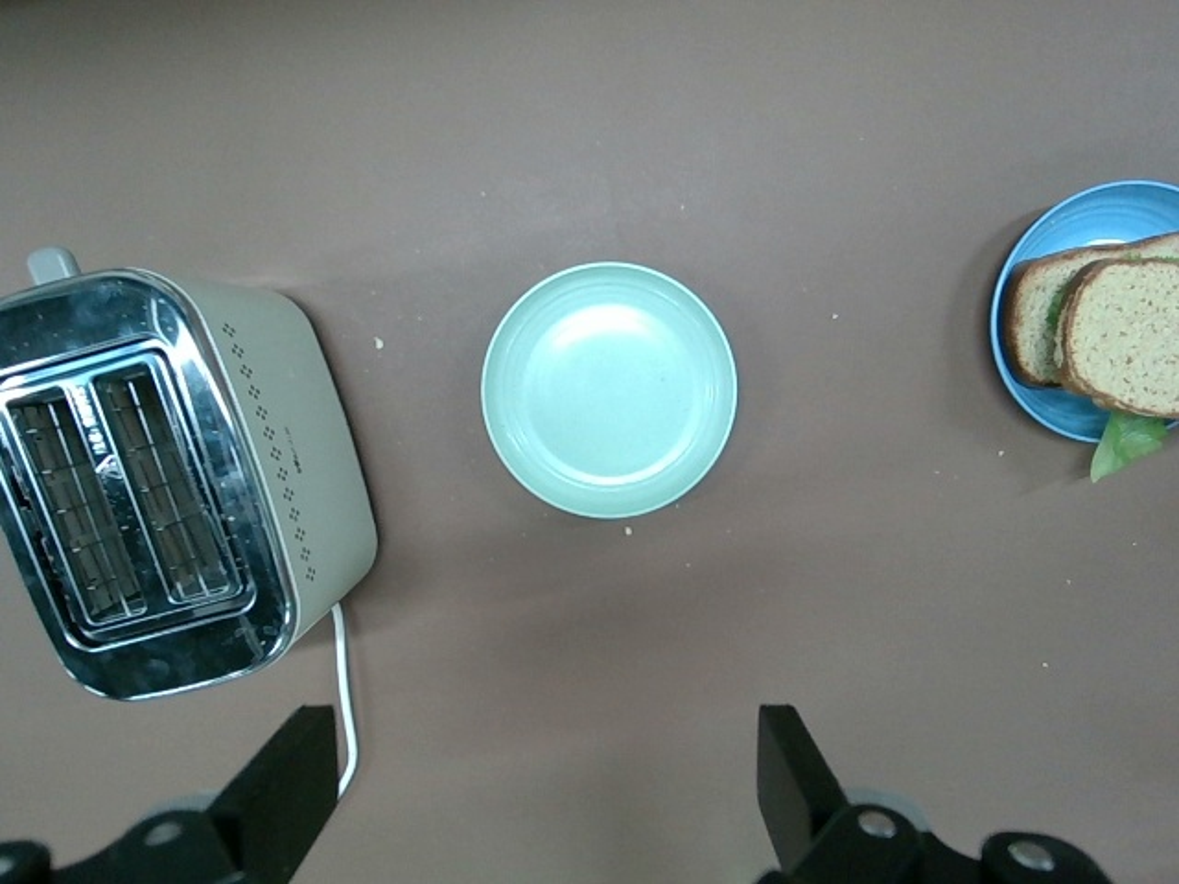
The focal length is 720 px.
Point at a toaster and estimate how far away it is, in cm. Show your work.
Location: (186, 514)
Opposite edges: (121, 269), (229, 679)
Apparent span = √((229 − 121)² + (679 − 269)²) = 424 px
Real span ≈ 24.4 cm
Distance from the camera = focal length × real span ÷ apparent span = 720 × 24.4 ÷ 424 = 41.4 cm
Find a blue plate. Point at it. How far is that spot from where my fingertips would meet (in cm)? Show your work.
Where the fingertips would meet: pixel (551, 719), depth ≈ 16.4 cm
Blue plate: pixel (608, 369), depth ≈ 57.0 cm
Ahead = object depth − fingertip depth = 57.0 − 16.4 = 40.6 cm
Right of the fingertips ≈ 2.1 cm
Down from the fingertips ≈ -12.7 cm
Straight-line distance = √(ahead² + right² + down²) = √(40.6² + 2.1² + (-12.7)²) = 42.6 cm
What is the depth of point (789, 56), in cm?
54.1
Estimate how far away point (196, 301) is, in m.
0.408
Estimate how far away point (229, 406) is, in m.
0.406
